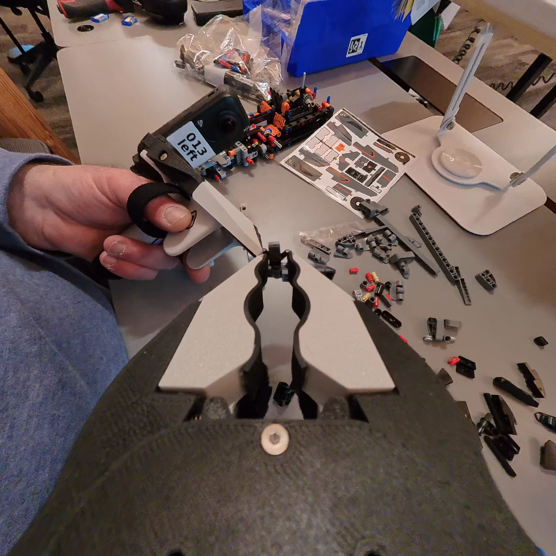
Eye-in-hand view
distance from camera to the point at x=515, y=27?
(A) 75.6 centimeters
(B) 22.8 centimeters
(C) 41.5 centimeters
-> B
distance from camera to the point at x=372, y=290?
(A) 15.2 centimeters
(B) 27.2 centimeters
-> B
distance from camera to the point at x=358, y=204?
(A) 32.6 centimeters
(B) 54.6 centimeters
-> A
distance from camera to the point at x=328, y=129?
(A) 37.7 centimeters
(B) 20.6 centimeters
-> A
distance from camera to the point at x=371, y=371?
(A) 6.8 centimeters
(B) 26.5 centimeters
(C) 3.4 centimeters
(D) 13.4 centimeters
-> A
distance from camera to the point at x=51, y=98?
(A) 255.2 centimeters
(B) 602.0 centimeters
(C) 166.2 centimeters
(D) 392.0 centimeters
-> C
